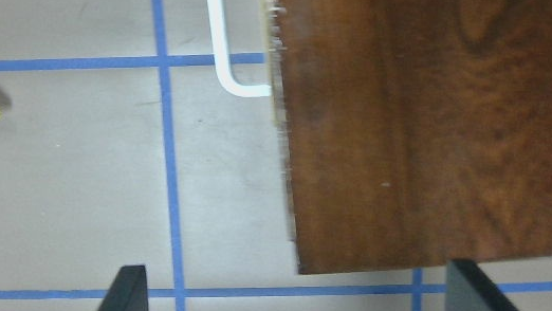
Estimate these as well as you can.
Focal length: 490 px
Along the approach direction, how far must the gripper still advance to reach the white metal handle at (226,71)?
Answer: About 31.0 centimeters
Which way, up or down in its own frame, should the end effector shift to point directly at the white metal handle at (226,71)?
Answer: Up
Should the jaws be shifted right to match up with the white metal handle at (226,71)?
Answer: No
